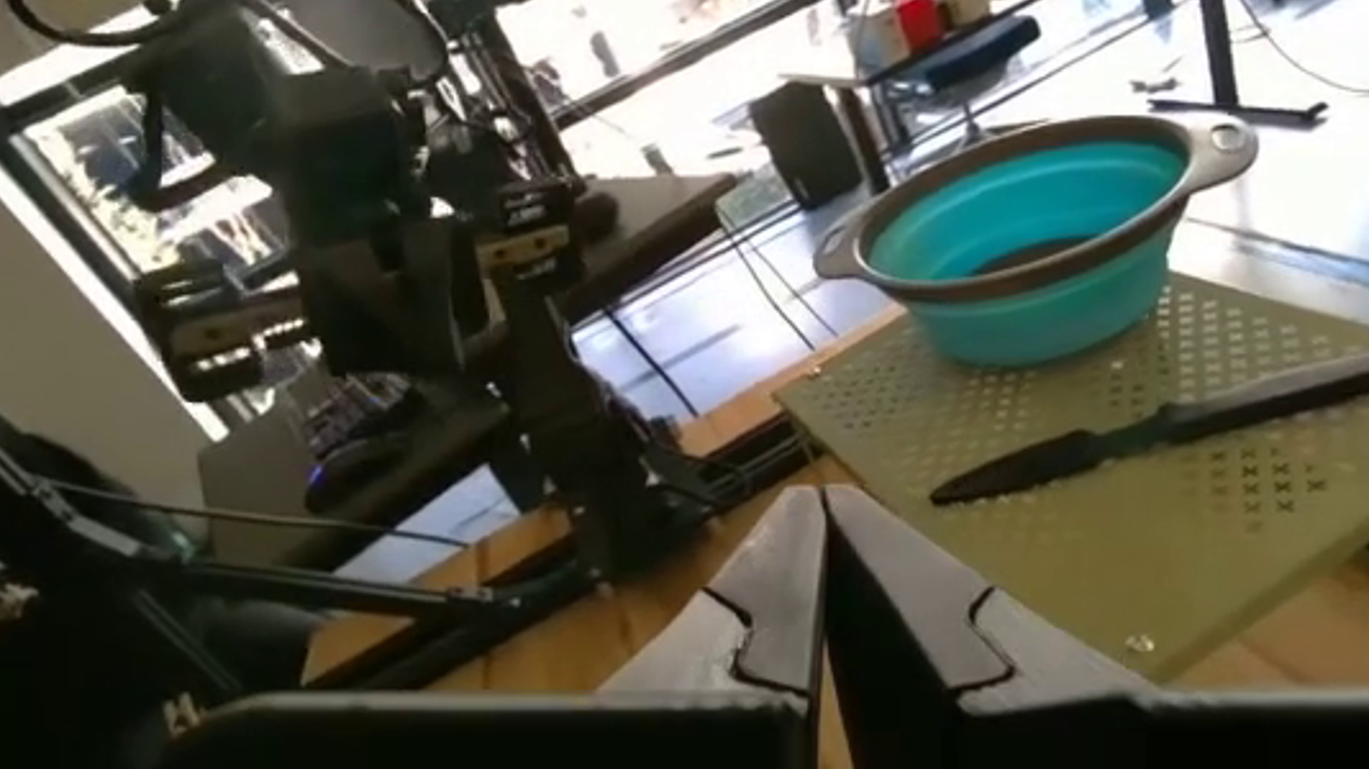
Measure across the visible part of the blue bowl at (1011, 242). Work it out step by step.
Actual span ≈ 18.3 cm
Opposite edges: (894, 299), (1248, 163)
Apparent span = √((1248 − 894)² + (299 − 163)²) = 379 px
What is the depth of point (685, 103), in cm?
370.3
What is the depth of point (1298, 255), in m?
2.19
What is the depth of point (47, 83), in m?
2.94
